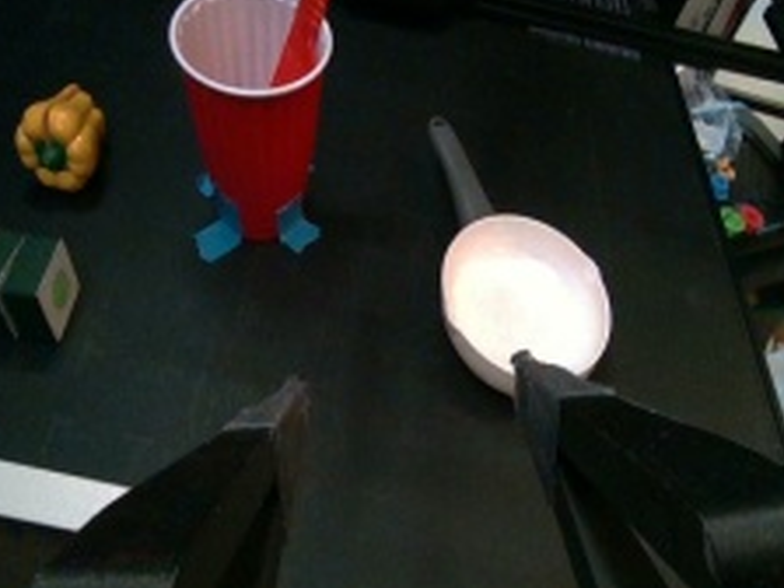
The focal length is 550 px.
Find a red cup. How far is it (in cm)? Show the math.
Pixel: (257, 138)
Endpoints: (193, 125), (321, 88)
Apparent size = sqrt((321 - 193)**2 + (125 - 88)**2) = 133 px
Physical size ~ 8.4 cm
Distance = focal length * physical size / apparent size = 550 * 8.4 / 133 = 34.7 cm
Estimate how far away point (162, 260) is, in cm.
39.3
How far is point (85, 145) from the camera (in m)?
0.393
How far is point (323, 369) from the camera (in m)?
0.369
